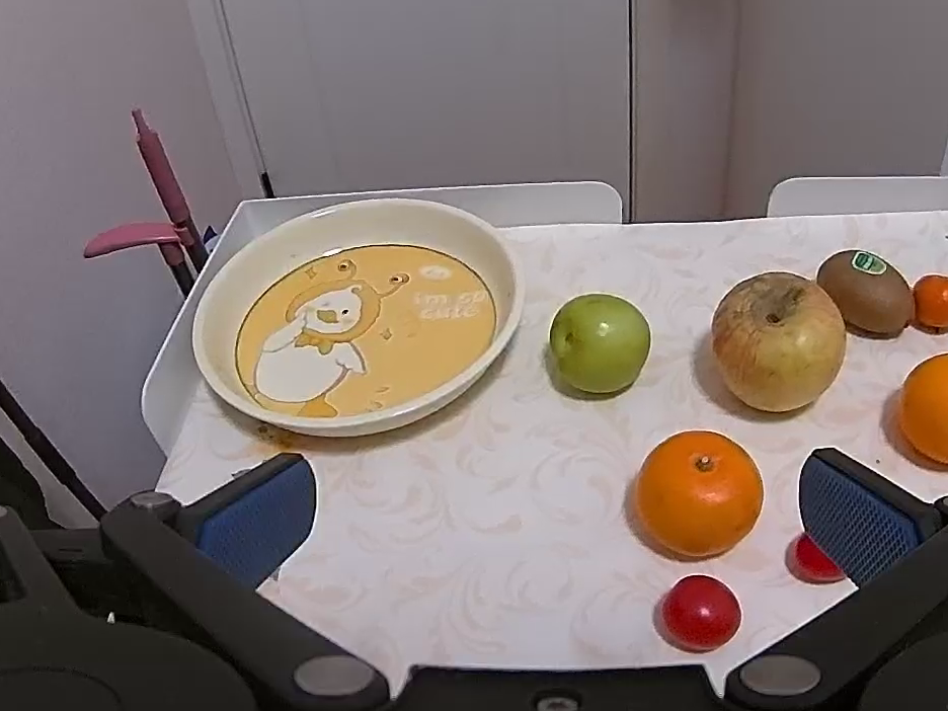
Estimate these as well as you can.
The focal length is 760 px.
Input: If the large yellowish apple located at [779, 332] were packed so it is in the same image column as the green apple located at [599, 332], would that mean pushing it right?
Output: no
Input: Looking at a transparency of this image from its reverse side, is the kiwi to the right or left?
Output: left
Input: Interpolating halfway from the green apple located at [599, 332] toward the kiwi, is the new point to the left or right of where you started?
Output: right
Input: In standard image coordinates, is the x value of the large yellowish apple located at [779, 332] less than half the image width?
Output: no
